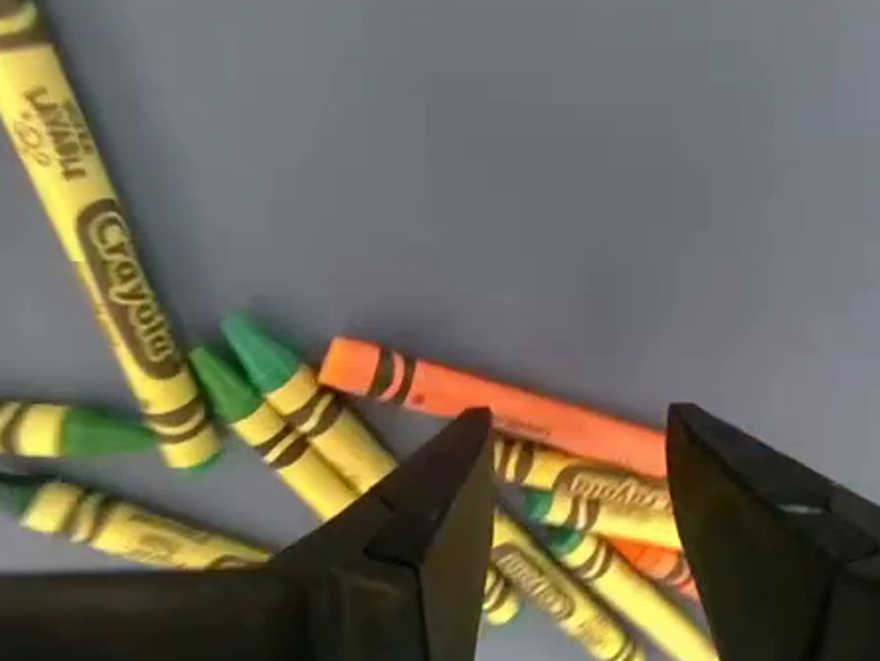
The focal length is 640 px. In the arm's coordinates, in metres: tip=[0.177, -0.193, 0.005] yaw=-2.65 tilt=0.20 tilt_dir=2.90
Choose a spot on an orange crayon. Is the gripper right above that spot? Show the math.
Orange crayon: at (479, 390)
Spot straight below the gripper: (571, 409)
Error right in the picture ≈ -0.017 m
Error up in the picture ≈ 0.006 m
Picture right, in the arm's axes = (cos(yaw), sin(yaw)) = (cos(-2.65), sin(-2.65)) = (-0.882, -0.472)
Picture up, in the arm's axes = (-sin(yaw), cos(yaw)) = (0.472, -0.882)
Move = error right × picture right + error up × picture up = -0.017 × (-0.882, -0.472) + 0.006 × (0.472, -0.882) = (0.018, 0.003) m
Goal = tip + move = (0.177, -0.193) + (0.018, 0.003) = (0.195, -0.190) m
Distance to move = √(0.018² + 0.003²) = 0.018 m
Lined up (within 0.02 m)? 0.018 < 0.02, so yes
